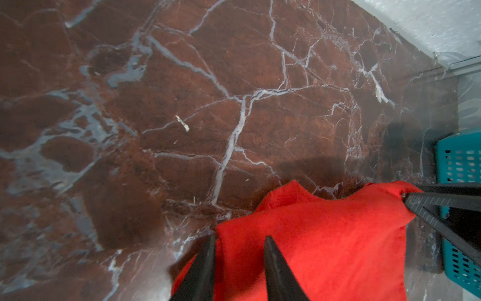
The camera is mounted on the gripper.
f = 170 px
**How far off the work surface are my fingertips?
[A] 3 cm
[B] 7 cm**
[A] 3 cm

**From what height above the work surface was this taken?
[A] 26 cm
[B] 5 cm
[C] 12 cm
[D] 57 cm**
[C] 12 cm

